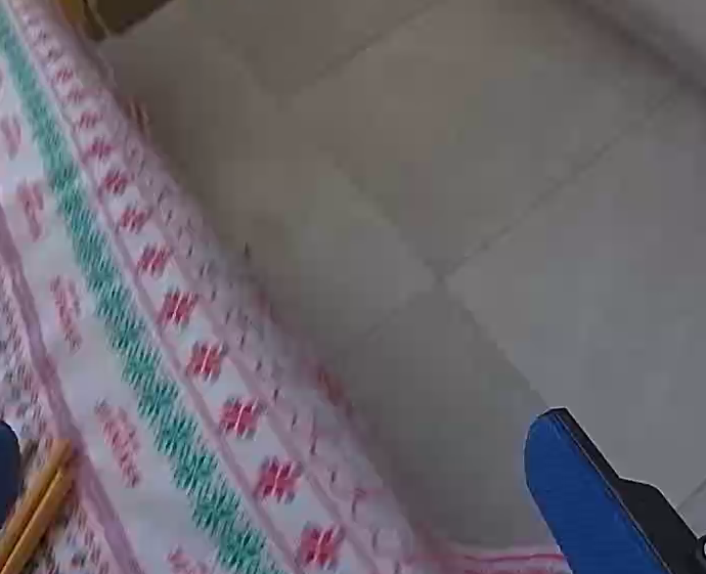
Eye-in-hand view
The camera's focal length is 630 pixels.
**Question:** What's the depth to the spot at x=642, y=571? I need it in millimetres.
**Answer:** Depth: 72 millimetres.

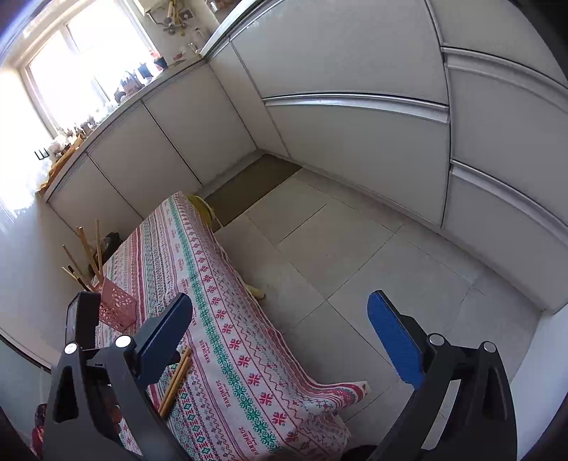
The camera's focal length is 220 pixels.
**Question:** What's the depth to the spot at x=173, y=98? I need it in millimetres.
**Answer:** Depth: 858 millimetres.

